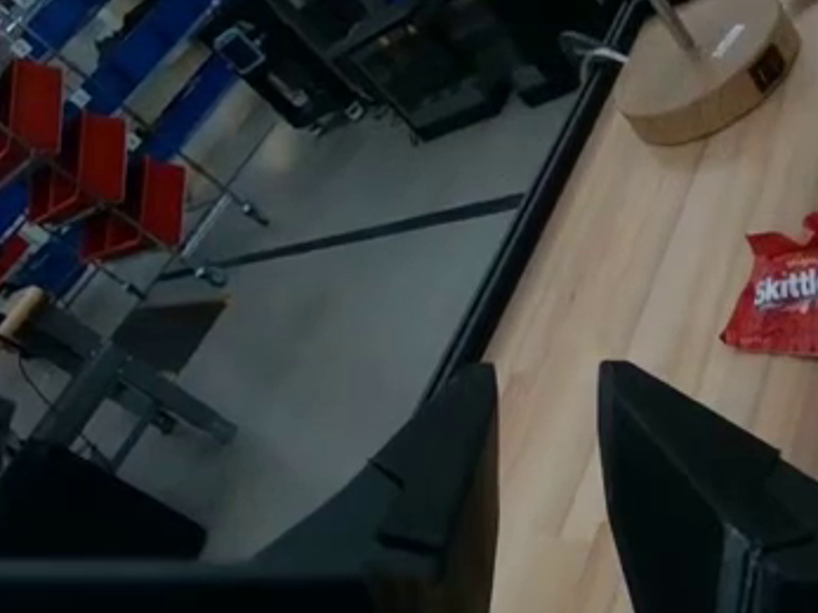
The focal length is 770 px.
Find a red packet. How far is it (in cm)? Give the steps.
Pixel: (800, 310)
Edge pixels: (789, 352), (814, 239)
Size in pixels = sqrt((814 - 789)**2 + (352 - 239)**2) = 116 px
Physical size ~ 6.1 cm
Depth = focal length * physical size / size in pixels = 770 * 6.1 / 116 = 40.5 cm
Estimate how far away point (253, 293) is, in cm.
356.8
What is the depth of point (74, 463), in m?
2.20
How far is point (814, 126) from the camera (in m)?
0.49
